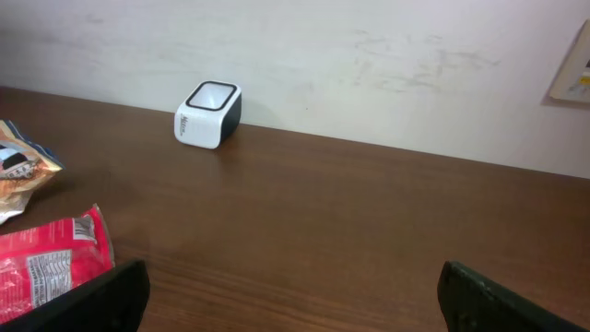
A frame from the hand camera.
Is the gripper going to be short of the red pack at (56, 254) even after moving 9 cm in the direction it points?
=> Yes.
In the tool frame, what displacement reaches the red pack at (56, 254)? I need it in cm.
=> It's 19.8 cm left, 10.0 cm down and 12.1 cm forward.
